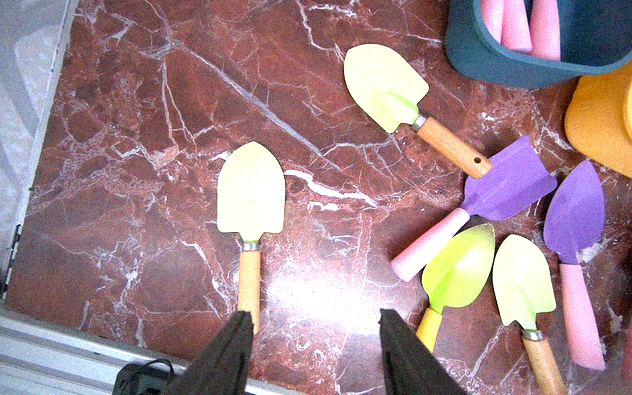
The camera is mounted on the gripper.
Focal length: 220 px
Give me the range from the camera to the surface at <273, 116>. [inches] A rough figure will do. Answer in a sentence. From the look of it, the surface at <273, 116> is 10 inches from the camera.
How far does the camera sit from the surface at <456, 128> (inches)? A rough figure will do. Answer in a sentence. The surface at <456, 128> lies at roughly 10 inches from the camera.
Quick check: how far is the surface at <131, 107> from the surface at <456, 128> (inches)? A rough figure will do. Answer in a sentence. The surface at <131, 107> and the surface at <456, 128> sit about 15 inches from each other.
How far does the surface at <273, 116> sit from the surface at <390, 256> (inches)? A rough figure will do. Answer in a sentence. The vector from the surface at <390, 256> to the surface at <273, 116> has a length of 8 inches.
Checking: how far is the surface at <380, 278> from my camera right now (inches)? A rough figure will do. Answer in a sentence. The z-distance from the camera to the surface at <380, 278> is 10 inches.
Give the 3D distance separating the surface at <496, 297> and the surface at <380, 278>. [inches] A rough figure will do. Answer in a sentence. The surface at <380, 278> lies at a distance from the surface at <496, 297> of about 5 inches.
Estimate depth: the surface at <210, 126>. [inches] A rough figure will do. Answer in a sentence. The estimated depth of the surface at <210, 126> from the camera is 10 inches.
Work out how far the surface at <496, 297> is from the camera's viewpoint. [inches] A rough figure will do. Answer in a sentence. The distance between the lens and the surface at <496, 297> is 10 inches.
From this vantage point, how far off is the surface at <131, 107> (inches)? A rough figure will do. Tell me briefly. The surface at <131, 107> is at a depth of 10 inches.
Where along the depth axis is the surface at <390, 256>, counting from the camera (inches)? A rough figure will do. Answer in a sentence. Measured from the camera, the surface at <390, 256> is 10 inches away.
